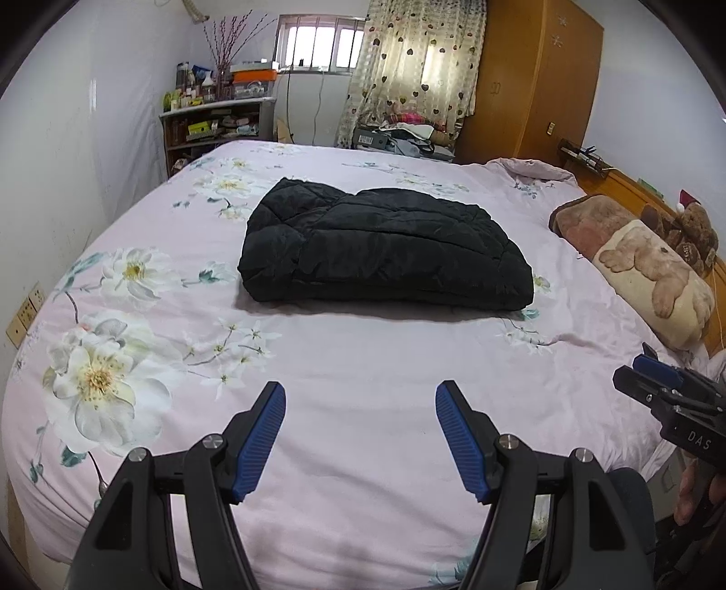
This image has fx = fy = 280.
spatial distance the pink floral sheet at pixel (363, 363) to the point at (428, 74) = 2.106 m.
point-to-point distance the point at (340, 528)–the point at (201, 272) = 0.381 m.
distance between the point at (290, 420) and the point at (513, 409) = 0.269 m.
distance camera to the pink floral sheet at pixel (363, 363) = 0.324 m.
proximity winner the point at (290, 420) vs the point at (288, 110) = The point at (290, 420).
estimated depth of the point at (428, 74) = 1.407 m.
